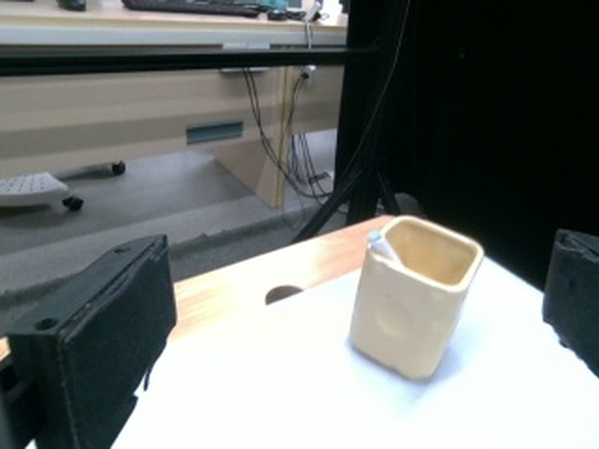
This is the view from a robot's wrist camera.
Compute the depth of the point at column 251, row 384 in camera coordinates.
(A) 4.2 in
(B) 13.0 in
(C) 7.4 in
B
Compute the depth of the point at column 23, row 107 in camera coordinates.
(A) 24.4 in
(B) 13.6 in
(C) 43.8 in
C
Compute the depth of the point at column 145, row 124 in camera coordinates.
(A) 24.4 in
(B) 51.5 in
B
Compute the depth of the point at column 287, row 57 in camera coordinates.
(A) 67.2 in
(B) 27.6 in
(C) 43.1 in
C
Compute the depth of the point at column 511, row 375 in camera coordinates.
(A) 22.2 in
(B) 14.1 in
B
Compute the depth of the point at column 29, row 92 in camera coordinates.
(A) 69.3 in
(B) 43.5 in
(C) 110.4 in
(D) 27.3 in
B
